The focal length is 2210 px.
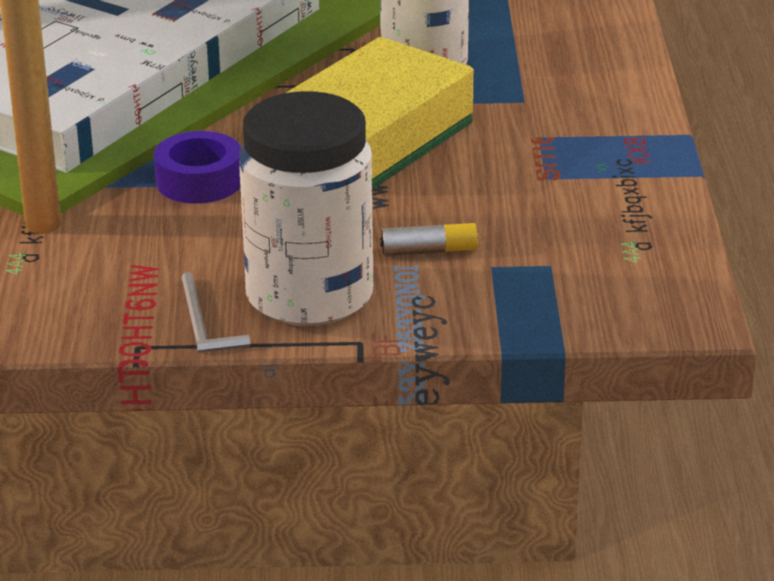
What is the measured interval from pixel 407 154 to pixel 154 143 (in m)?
0.145

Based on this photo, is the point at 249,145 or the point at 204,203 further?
the point at 204,203

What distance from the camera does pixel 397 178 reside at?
48.73 inches

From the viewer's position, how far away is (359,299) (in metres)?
1.113

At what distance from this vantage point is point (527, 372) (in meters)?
1.095

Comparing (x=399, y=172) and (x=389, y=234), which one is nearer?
(x=389, y=234)

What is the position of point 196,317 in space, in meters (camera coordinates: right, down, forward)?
(-0.096, 0.014, 1.112)

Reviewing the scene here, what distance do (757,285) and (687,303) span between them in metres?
1.424

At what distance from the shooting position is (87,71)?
1.279 meters

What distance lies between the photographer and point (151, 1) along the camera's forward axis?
4.454 feet

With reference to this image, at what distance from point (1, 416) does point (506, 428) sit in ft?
1.515

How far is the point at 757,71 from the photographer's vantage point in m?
2.974

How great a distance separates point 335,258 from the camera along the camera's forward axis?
1088 millimetres

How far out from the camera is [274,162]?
1.062 m

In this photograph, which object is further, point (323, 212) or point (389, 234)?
point (389, 234)

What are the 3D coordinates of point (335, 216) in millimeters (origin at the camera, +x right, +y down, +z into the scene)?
(-25, -36, 1076)

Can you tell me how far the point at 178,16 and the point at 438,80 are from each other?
182 millimetres
